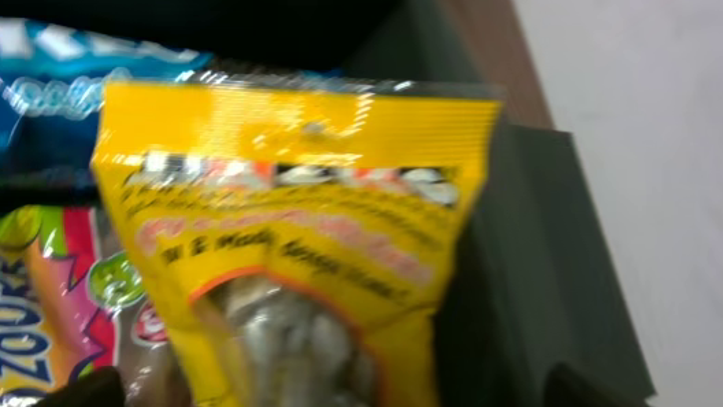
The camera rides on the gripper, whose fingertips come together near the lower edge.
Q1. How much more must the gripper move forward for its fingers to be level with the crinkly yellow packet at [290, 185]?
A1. Approximately 2.9 cm.

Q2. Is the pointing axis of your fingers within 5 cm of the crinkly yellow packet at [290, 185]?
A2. Yes.

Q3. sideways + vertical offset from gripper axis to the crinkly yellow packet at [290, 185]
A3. 0.9 cm left, 3.9 cm up.

